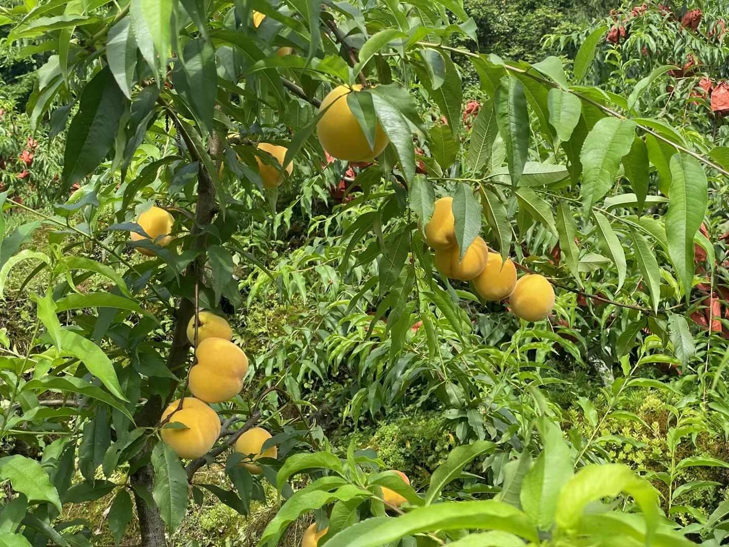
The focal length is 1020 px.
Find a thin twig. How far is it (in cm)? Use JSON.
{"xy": [588, 294], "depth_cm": 139.6}
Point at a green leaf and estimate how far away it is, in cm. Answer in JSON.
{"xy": [684, 215], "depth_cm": 90.5}
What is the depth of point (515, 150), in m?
0.928
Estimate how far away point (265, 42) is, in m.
0.921
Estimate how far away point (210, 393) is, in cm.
121.6
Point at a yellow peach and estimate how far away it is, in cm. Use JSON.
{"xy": [346, 129], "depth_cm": 96.1}
